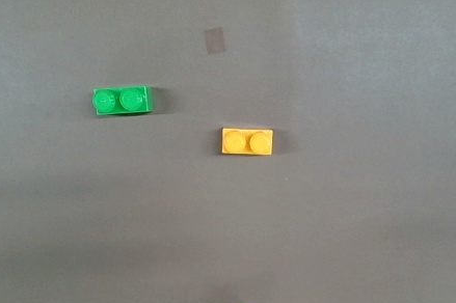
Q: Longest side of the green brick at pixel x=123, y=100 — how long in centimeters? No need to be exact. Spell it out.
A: Seven centimetres.
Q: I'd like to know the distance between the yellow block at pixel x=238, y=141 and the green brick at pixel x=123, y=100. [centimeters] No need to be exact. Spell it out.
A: Fourteen centimetres.
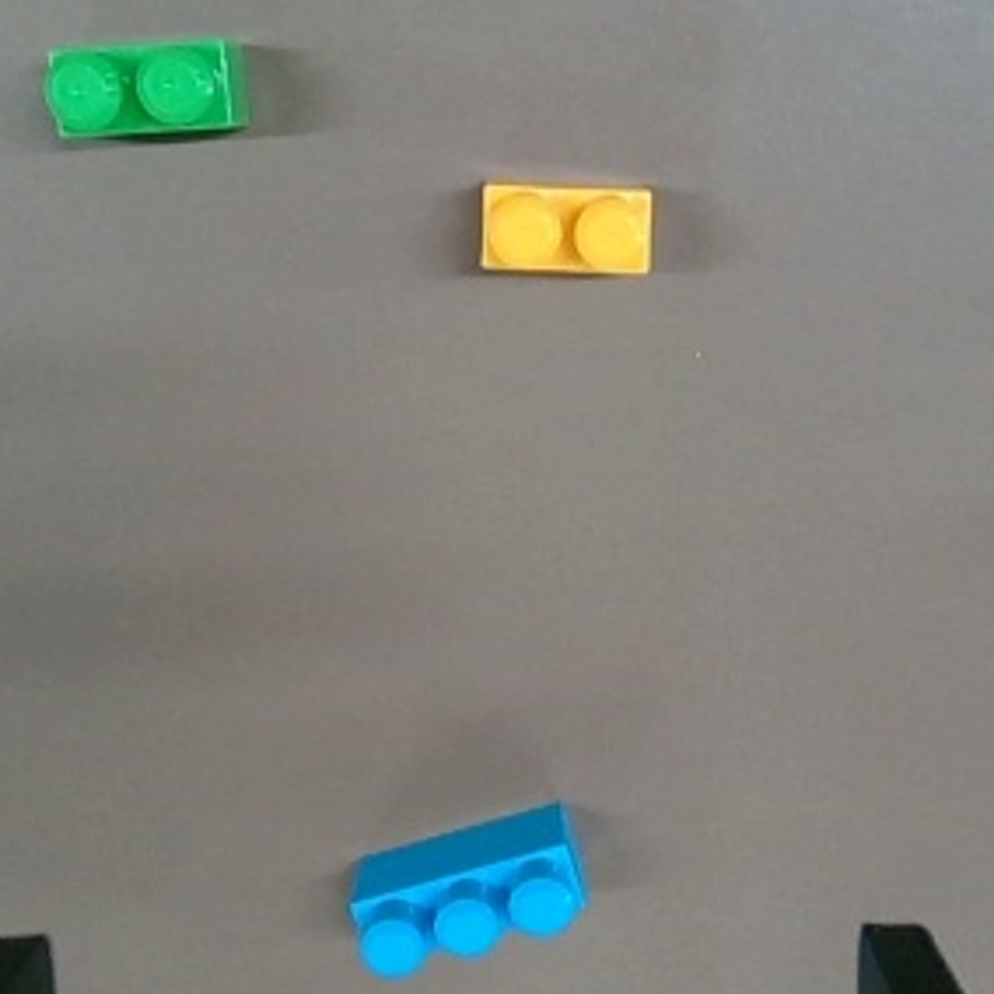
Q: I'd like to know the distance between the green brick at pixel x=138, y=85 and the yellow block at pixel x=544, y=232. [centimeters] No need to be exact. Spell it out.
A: Fifteen centimetres.
